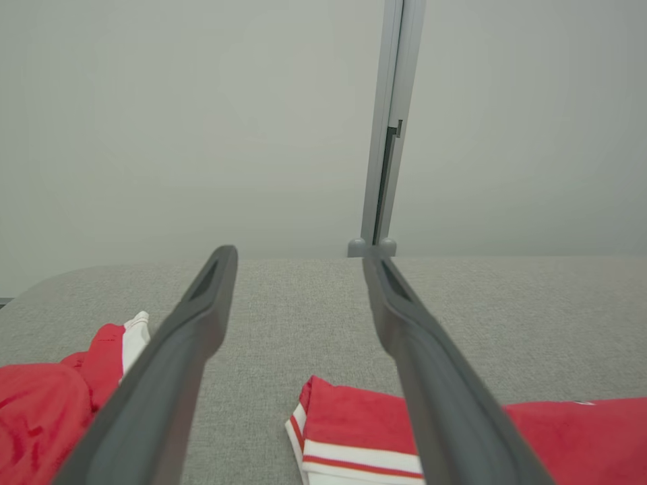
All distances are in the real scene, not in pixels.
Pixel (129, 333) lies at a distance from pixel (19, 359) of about 110 mm.
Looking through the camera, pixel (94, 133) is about 613 mm away.
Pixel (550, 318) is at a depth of 337 mm.
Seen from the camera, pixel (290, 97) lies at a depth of 611 mm.
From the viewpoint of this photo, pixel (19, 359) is 275 mm away.
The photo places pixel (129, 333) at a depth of 272 mm.
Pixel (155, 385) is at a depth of 61 mm.
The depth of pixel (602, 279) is 422 mm.
